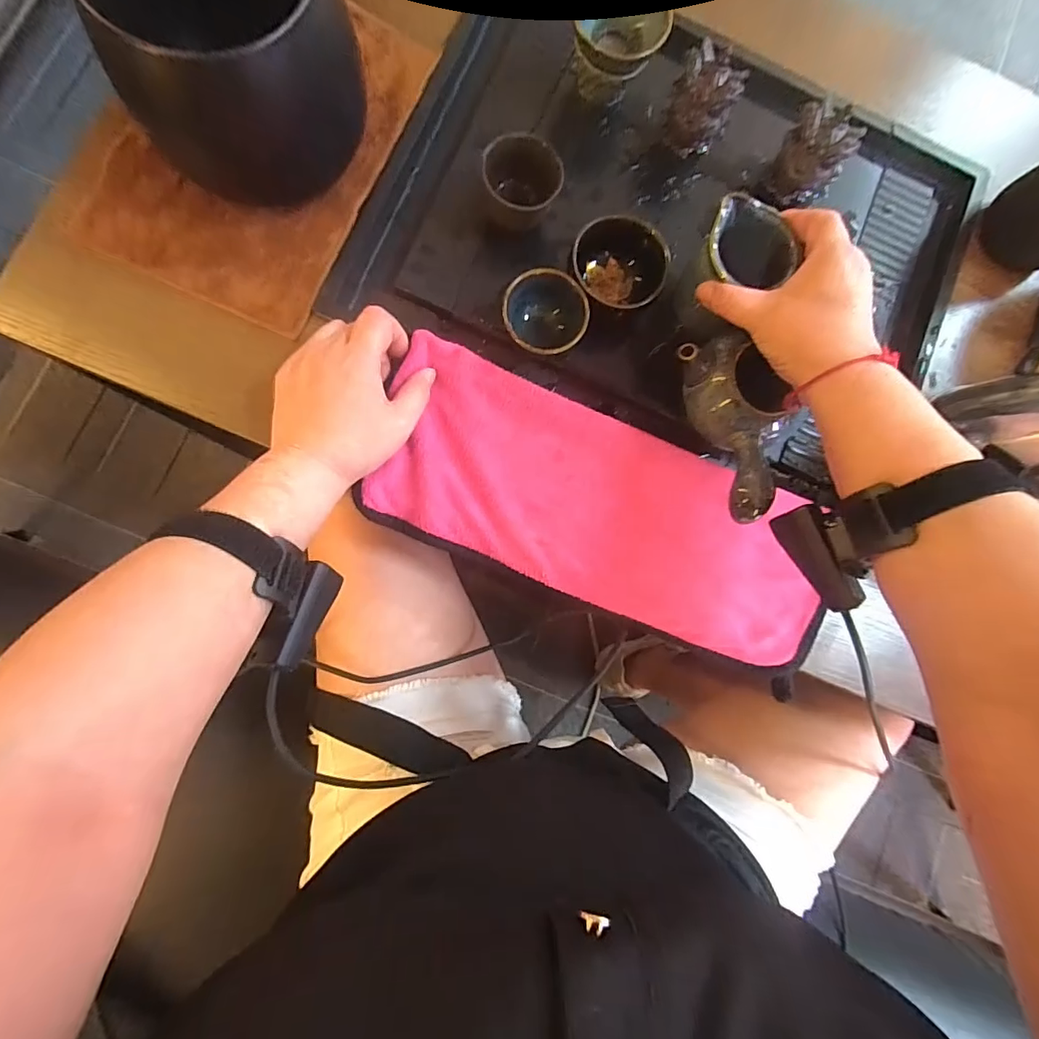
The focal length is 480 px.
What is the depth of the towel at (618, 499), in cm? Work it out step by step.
Edge pixels: (398, 449), (820, 621)
Real size ≈ 34.5 cm
Size in the image = √((820 − 398)² + (621 − 449)²) = 456 px
Depth = focal length × real size / size in the image = 480 × 34.5 / 456 = 36.3 cm
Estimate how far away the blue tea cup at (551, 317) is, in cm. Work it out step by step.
Edge pixels: (501, 311), (590, 311)
Real size ≈ 6.8 cm
Size in the image = 590 − 501 = 89 px
Depth = focal length × real size / size in the image = 480 × 6.8 / 89 = 36.7 cm
